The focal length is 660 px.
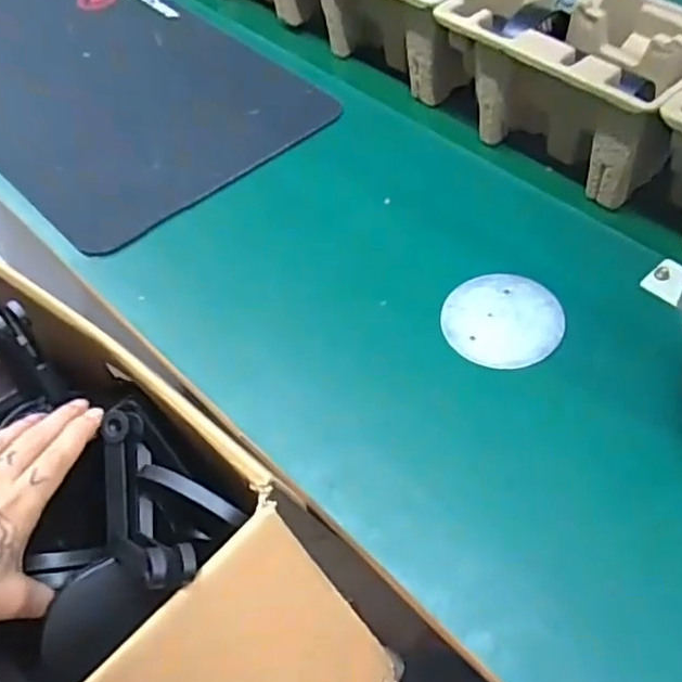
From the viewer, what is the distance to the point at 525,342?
497 mm

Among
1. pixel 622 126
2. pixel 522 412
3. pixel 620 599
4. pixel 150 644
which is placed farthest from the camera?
pixel 622 126

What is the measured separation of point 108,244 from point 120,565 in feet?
1.010

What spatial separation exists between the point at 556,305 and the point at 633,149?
0.146 meters

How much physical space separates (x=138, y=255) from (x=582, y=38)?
0.438 metres

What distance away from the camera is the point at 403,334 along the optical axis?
1.702 ft

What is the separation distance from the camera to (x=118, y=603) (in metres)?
0.414

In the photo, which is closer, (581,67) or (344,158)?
(581,67)

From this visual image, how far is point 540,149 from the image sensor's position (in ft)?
2.131

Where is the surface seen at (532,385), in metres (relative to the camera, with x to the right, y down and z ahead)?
(0.142, 0.033, 0.476)

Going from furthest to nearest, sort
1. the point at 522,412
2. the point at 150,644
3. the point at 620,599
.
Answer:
1. the point at 522,412
2. the point at 620,599
3. the point at 150,644

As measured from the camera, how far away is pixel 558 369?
0.478 meters

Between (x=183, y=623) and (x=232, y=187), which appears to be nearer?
(x=183, y=623)

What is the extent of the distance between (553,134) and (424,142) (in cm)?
12.1

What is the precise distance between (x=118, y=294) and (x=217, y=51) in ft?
1.215

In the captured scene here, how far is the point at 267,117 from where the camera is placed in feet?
2.310

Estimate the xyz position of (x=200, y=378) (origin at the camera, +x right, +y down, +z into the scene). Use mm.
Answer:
(-105, 30, 503)

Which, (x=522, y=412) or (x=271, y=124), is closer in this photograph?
(x=522, y=412)

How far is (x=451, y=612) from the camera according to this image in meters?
0.384

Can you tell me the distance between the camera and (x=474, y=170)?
628mm

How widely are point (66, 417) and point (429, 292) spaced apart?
28.5 cm

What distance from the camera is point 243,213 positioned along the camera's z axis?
627 millimetres

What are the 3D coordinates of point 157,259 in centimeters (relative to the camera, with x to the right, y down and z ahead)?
(-15.7, -6.8, 59.7)
